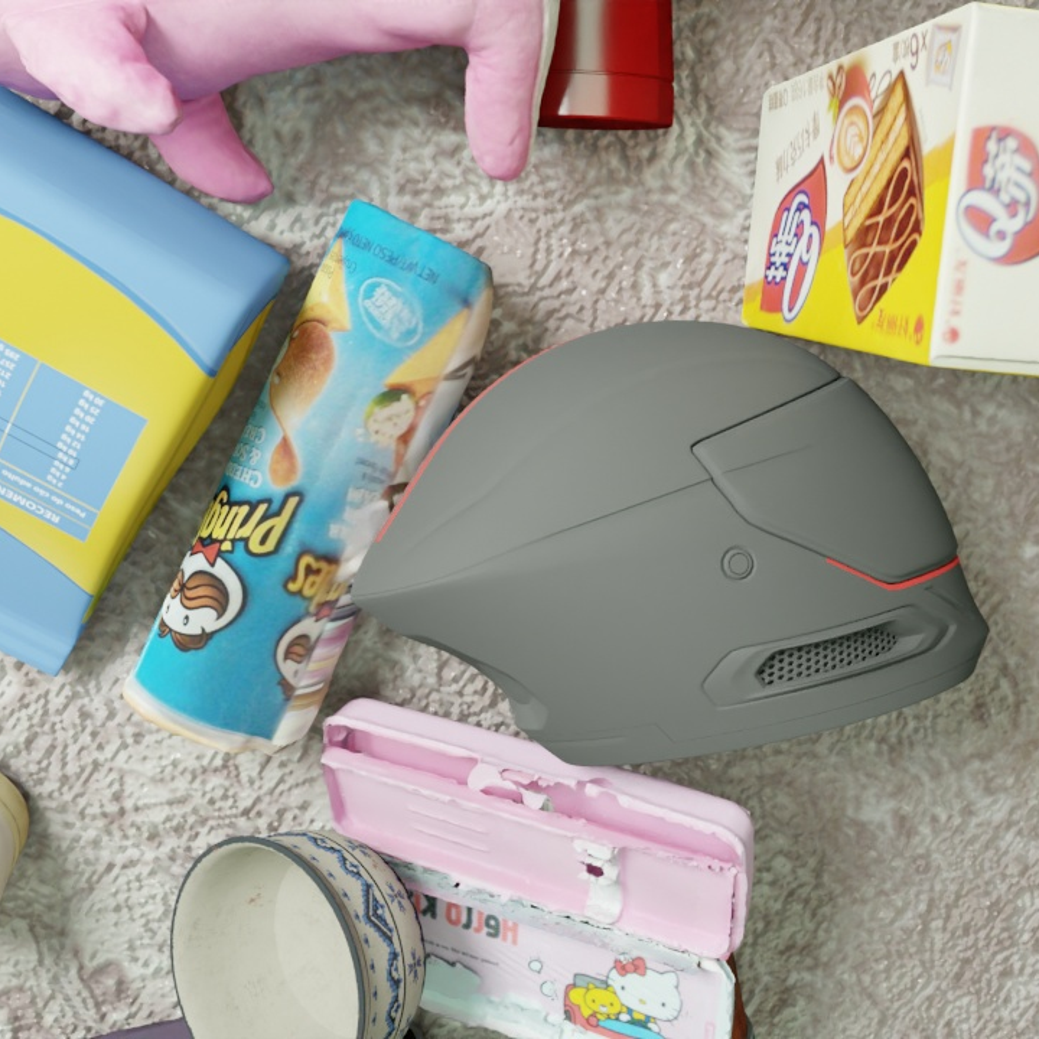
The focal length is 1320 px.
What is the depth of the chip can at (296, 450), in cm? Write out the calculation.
Edges: (436, 236), (201, 744)
Actual span parallel to the image plane ≈ 23.6 cm
Span in the image = √((436 - 201)² + (744 - 236)²) = 560 px
Distance = focal length · actual span / span in the image = 1320 · 23.6 / 560 = 55.6 cm
